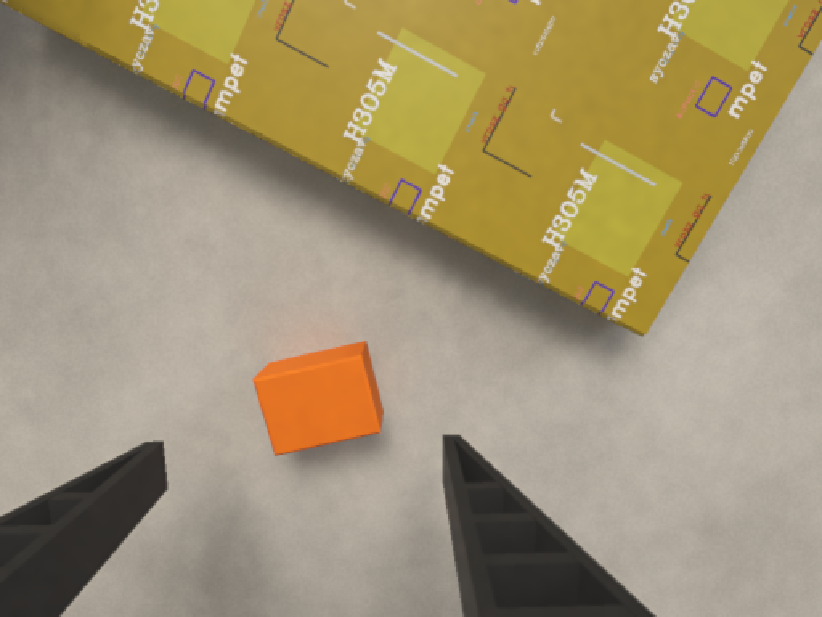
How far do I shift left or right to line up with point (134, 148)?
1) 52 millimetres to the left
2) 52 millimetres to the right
1) 52 millimetres to the left
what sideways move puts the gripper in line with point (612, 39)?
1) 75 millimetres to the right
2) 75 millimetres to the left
1) 75 millimetres to the right
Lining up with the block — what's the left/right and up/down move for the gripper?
1 millimetre to the right / 10 millimetres up
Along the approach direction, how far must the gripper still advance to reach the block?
17 millimetres
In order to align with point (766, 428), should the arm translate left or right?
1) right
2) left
1) right
